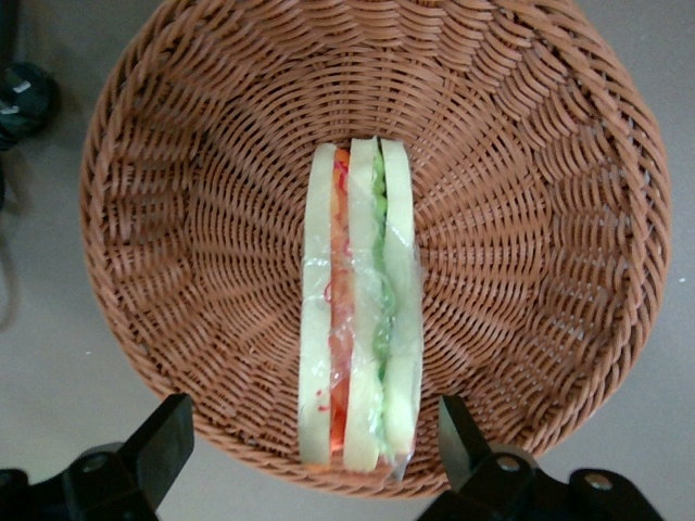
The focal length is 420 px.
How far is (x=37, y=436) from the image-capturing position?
0.37m

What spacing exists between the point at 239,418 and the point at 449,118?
8.64 inches

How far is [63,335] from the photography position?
323 mm

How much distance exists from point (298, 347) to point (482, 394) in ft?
0.39

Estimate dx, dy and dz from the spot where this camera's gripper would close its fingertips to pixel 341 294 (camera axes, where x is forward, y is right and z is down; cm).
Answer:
(1.2, 0.8, -4.1)

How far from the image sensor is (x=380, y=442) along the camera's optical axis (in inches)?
6.34

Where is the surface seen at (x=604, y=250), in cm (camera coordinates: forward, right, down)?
(20.0, 12.1, -0.8)

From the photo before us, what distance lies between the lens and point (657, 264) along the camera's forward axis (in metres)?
0.18

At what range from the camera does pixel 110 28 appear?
0.24 meters

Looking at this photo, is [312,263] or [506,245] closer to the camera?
[312,263]

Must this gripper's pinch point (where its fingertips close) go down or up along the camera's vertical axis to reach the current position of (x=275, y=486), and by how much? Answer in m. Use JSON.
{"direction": "down", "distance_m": 0.130}

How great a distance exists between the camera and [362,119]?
0.22m

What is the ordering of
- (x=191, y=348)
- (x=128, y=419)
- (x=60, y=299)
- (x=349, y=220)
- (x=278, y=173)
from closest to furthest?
(x=349, y=220), (x=278, y=173), (x=191, y=348), (x=60, y=299), (x=128, y=419)

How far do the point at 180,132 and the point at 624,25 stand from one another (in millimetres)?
233

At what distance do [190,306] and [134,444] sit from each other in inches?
6.62

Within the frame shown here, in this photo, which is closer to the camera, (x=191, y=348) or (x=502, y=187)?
(x=502, y=187)

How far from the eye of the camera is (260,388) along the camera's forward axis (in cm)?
28.5

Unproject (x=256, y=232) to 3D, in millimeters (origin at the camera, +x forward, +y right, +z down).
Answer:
(251, -56, -20)

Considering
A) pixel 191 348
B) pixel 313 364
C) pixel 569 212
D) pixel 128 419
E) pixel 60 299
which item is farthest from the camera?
pixel 128 419

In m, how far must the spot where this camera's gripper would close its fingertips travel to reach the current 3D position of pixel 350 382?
0.01

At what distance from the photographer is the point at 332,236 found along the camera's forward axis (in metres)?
0.19

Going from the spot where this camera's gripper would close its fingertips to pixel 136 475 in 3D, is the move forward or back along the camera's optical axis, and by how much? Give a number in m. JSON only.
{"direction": "back", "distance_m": 0.053}

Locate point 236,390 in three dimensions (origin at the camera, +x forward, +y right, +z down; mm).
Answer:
(279, -76, 82)

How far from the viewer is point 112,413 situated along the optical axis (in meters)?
0.34

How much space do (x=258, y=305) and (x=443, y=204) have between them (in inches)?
5.17

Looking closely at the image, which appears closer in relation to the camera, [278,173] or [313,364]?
[313,364]

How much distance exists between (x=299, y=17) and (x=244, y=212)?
10.6cm
